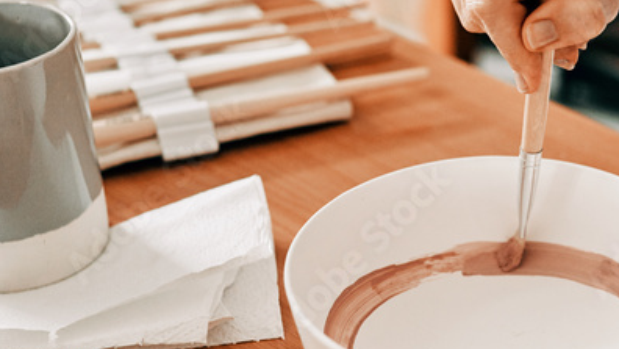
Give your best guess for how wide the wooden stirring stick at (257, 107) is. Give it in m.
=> 0.009 m
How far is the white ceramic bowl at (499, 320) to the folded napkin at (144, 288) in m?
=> 0.140 m
